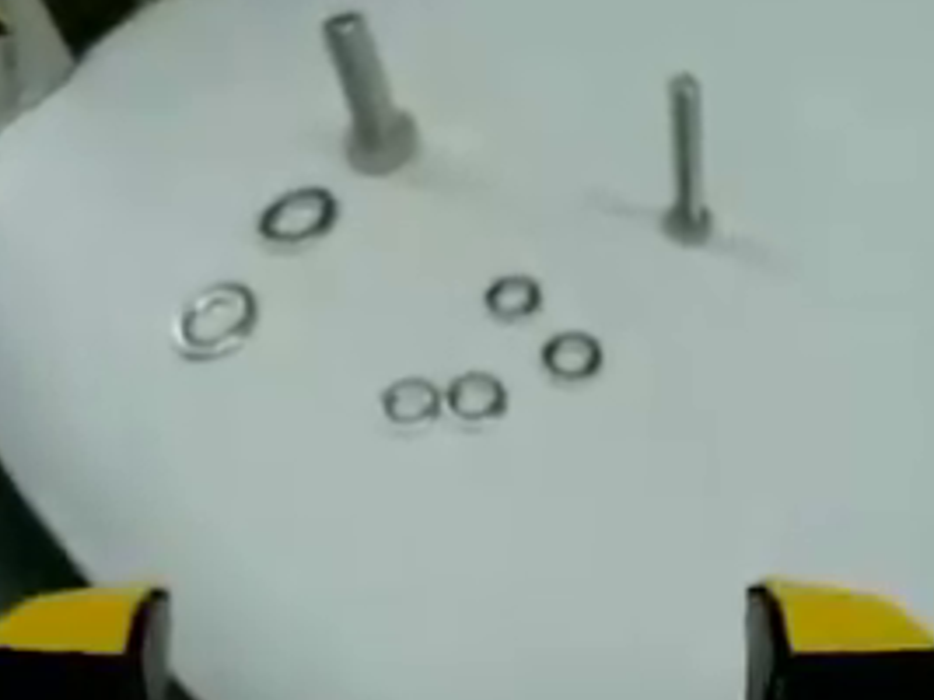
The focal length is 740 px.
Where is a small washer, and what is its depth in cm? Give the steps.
Location: (218, 320)
Opposite edges: (183, 355), (247, 290)
Size in the image = sqrt((247 - 183)^2 + (355 - 290)^2) = 91 px
Physical size: about 3.6 cm
Depth = focal length * physical size / size in the image = 740 * 3.6 / 91 = 29.3 cm
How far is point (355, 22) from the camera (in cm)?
27.9
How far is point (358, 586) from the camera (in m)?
0.188
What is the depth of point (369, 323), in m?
0.258
